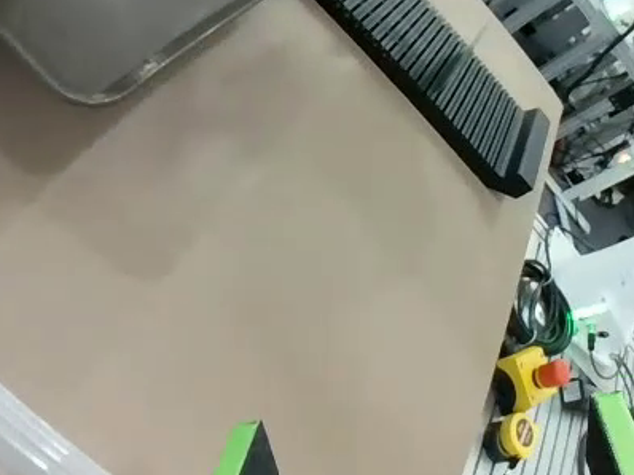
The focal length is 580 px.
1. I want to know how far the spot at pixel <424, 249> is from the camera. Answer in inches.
about 22.9in
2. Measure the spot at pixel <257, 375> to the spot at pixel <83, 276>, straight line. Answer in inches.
about 5.6in
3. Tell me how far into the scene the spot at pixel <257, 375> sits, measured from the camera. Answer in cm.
about 41.4cm
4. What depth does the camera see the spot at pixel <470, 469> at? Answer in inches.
about 27.2in
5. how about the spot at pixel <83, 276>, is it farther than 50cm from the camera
no
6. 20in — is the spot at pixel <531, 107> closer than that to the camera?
no
